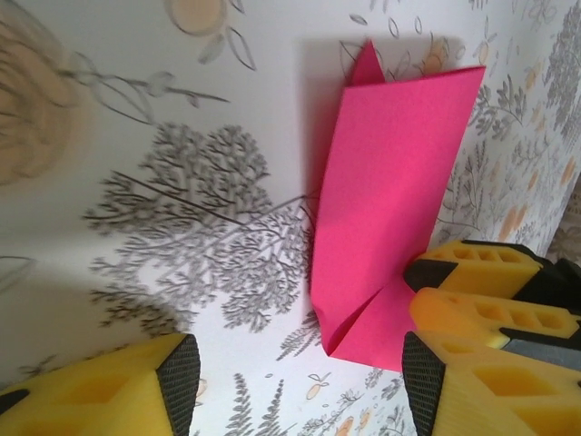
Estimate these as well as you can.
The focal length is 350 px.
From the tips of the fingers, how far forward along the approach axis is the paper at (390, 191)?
6.1 cm
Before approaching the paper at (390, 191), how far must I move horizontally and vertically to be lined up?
3.6 cm to the right and 2.1 cm up
